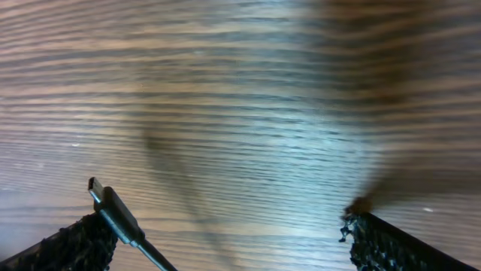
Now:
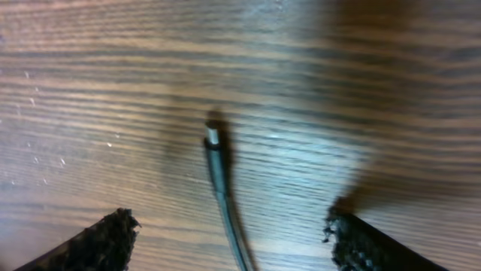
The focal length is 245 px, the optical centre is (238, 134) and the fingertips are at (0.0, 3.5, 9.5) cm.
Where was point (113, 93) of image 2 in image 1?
[65, 96]
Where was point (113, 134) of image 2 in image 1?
[75, 134]
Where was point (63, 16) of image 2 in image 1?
[2, 27]
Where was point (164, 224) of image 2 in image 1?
[142, 216]
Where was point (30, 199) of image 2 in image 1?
[23, 203]
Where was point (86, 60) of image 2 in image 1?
[32, 67]
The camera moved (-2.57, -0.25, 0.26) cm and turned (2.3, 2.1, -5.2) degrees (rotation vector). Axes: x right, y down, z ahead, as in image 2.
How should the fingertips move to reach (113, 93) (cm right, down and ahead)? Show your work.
Same point in image 1: (65, 96)
Lens distortion: small
Without the rotation = (65, 96) rotated by (-2.3, -2.1, 5.2) degrees = (56, 89)
Shift in x = 56 − 113 = -57 px
Pixels from centre = 56 − 238 = -182 px
Depth = (focal length × move right − pixels from centre × move ahead) ÷ shift = (245 × (-2.57) − (-182) × 0.26) ÷ (-57) = (-629.65 − (-47.32)) ÷ (-57) = -582.33 ÷ (-57) = 10.2 cm
Right of the camera = (x − centre x) × depth ÷ focal length = (113 − 238) × 10.2 ÷ 245 = -5.2 cm
Down from the camera = (y − centre y) × depth ÷ focal length = (93 − 134) × 10.2 ÷ 245 = -1.7 cm
From the fingertips = (right, down, depth) − fingertips = (-5.2, -1.7, 10.2) − (0.0, 3.5, 9.5) = (-5.2, -5.2, 0.7) cm
Between the fingers? no
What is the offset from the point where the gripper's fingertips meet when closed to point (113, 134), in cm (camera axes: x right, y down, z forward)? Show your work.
Same point in image 1: (75, 134)
Lens distortion: small
Without the rotation = (75, 134) rotated by (-2.3, -2.1, 5.2) degrees = (62, 128)
Shift in x = 62 − 113 = -51 px
Pixels from centre = 62 − 238 = -176 px
Depth = (focal length × move right − pixels from centre × move ahead) ÷ shift = (245 × (-2.57) − (-176) × 0.26) ÷ (-51) = (-629.65 − (-45.76)) ÷ (-51) = -583.89 ÷ (-51) = 11.4 cm
Right of the camera = (x − centre x) × depth ÷ focal length = (113 − 238) × 11.4 ÷ 245 = -5.8 cm
Down from the camera = (y − centre y) × depth ÷ focal length = (134 − 134) × 11.4 ÷ 245 = 0.0 cm
From the fingertips = (right, down, depth) − fingertips = (-5.8, 0.0, 11.4) − (0.0, 3.5, 9.5) = (-5.8, -3.5, 1.9) cm
Between the fingers? no
